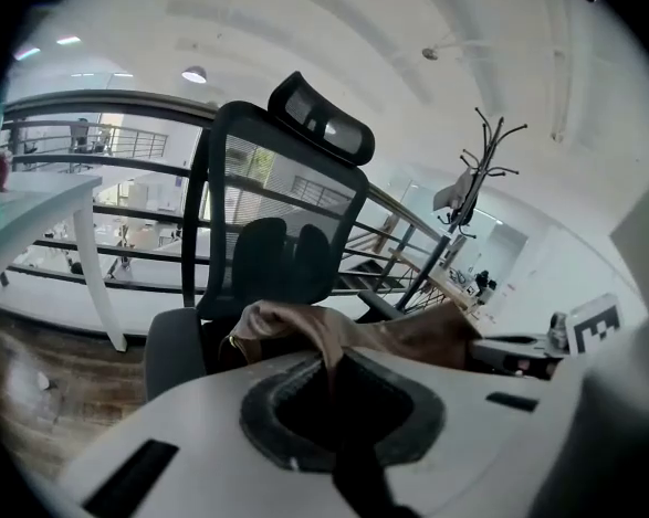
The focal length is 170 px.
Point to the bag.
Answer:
[300,325]

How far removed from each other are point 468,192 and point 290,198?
2.635 feet

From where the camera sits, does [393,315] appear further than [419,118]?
No

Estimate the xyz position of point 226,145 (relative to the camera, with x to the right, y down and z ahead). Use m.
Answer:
(-0.209, -0.240, 0.288)

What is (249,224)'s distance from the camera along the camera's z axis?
378mm

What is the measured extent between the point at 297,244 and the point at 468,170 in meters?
0.863

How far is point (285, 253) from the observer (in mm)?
465

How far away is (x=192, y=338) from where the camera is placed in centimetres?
18.0

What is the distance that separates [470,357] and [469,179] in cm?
82.7

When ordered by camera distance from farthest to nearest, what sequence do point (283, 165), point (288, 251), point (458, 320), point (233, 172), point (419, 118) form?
point (419, 118) > point (288, 251) > point (283, 165) > point (233, 172) > point (458, 320)

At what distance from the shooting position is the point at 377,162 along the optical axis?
3.400 metres

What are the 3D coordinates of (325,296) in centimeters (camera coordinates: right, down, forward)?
(0.4, 14.9, 64.6)

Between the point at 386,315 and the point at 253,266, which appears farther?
the point at 386,315

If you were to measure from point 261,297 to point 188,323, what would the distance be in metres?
0.268

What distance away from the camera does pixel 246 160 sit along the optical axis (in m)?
0.328

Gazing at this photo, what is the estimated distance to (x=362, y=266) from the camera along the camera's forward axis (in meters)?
2.965

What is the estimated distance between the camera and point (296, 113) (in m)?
0.340

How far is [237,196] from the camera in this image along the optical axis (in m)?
0.343
